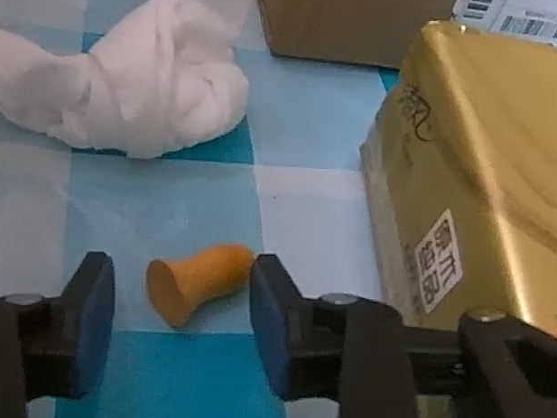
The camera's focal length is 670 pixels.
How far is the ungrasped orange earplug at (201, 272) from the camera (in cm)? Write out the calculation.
Actual span ≈ 2.8 cm
Edge pixels: (151, 304), (243, 246)
Apparent span = √((243 - 151)² + (304 - 246)²) = 109 px
Depth = focal length · actual span / apparent span = 670 · 2.8 / 109 = 17.2 cm
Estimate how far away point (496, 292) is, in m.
0.119
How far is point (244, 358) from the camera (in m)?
0.159
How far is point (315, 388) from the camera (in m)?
0.096
